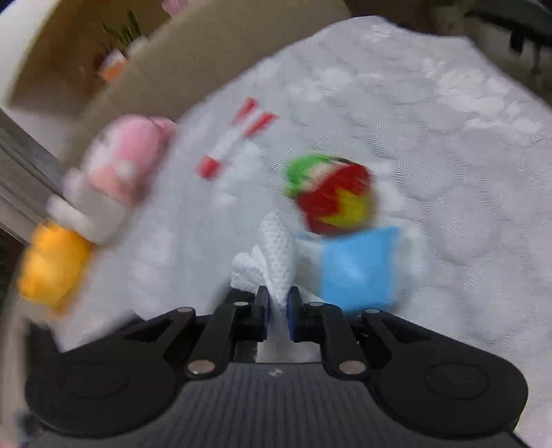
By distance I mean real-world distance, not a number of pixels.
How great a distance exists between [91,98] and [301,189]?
1.466m

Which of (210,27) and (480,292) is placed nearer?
(480,292)

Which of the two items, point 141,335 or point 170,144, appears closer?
point 141,335

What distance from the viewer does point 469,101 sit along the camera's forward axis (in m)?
0.228

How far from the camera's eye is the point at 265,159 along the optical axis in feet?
1.311

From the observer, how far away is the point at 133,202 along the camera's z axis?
0.617m

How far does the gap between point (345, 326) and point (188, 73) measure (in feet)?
3.194

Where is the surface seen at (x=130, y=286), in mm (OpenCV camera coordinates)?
(-294, 110, 453)

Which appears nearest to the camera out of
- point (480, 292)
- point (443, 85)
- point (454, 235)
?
point (480, 292)

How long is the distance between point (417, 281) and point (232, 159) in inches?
14.64

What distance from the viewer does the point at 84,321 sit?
1.745 ft

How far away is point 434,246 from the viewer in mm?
192

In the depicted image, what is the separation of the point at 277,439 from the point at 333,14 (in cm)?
99.6

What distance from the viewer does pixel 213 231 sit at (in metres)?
0.382

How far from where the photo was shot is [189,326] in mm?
79

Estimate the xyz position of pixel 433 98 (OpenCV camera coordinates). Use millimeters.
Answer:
(213, -181, 265)

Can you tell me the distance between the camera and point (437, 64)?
0.286 meters

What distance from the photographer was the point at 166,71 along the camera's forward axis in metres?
0.742

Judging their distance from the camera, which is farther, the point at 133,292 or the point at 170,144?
the point at 170,144

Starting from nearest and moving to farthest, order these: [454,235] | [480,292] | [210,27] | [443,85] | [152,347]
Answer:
[152,347] < [480,292] < [454,235] < [443,85] < [210,27]

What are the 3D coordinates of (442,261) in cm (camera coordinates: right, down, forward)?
(14.0, 2.5, 18.2)

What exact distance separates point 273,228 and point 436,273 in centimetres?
14.7

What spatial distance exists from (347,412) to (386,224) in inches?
8.42
